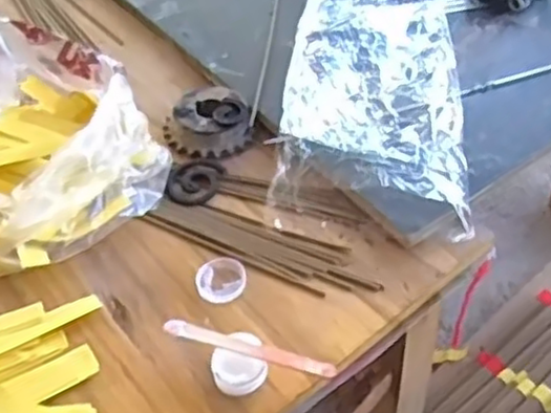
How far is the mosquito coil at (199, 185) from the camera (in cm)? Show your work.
Endpoints: (167, 181), (222, 181)
Real size ≈ 4.9 cm
Apparent size = 222 - 167 = 55 px
Focal length ≈ 730 px
Depth = focal length * real size / apparent size = 730 * 4.9 / 55 = 65.0 cm
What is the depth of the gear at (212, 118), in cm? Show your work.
Endpoints: (163, 131), (252, 131)
Real size ≈ 8.4 cm
Apparent size = 252 - 163 = 89 px
Depth = focal length * real size / apparent size = 730 * 8.4 / 89 = 68.9 cm
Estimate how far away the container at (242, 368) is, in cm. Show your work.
Endpoints: (239, 332), (239, 397)
Real size ≈ 4.5 cm
Apparent size = 397 - 332 = 65 px
Depth = focal length * real size / apparent size = 730 * 4.5 / 65 = 50.5 cm
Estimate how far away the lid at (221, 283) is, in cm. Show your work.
Endpoints: (194, 280), (246, 280)
Real size ≈ 4.1 cm
Apparent size = 246 - 194 = 52 px
Depth = focal length * real size / apparent size = 730 * 4.1 / 52 = 57.6 cm
